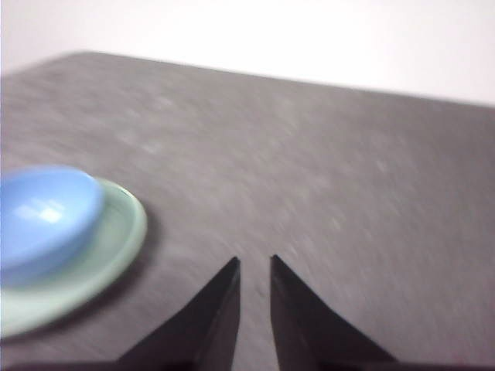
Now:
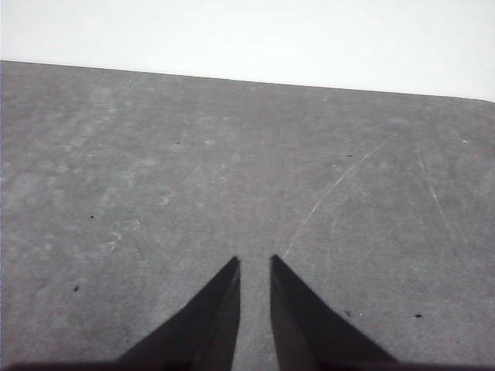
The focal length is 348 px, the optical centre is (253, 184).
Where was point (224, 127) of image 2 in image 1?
[400, 150]
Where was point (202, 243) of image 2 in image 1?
[372, 278]
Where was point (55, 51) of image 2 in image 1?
[248, 60]
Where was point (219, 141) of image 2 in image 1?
[394, 165]
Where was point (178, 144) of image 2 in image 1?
[351, 163]
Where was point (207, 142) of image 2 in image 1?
[381, 165]
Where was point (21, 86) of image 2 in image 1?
[220, 93]
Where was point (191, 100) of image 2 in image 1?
[366, 114]
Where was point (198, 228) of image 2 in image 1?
[368, 260]
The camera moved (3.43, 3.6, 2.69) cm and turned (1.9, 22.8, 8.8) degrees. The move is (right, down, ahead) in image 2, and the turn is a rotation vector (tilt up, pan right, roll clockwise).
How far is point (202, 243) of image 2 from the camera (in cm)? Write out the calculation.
Same point in image 1: (372, 278)
Lens distortion: small
Corrected for the turn = (372, 278) rotated by (-1.9, -22.8, -8.8) degrees = (243, 277)
Disparity in x = 243 − 202 = 41 px
Pixels from centre = 243 − 253 = -10 px
Depth = (focal length × move right − pixels from centre × move ahead) ÷ disparity = (348 × 3.43 − (-10) × 2.69) ÷ 41 = (1193.64 − (-26.9)) ÷ 41 = 1220.54 ÷ 41 = 29.8 cm
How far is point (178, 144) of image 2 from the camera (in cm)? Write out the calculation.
Same point in image 1: (351, 163)
Lens distortion: small
Corrected for the turn = (351, 163) rotated by (-1.9, -22.8, -8.8) degrees = (207, 171)
Disparity in x = 207 − 178 = 29 px
Pixels from centre = 207 − 253 = -46 px
Depth = (focal length × move right − pixels from centre × move ahead) ÷ disparity = (348 × 3.43 − (-46) × 2.69) ÷ 29 = (1193.64 − (-123.74)) ÷ 29 = 1317.38 ÷ 29 = 45.4 cm
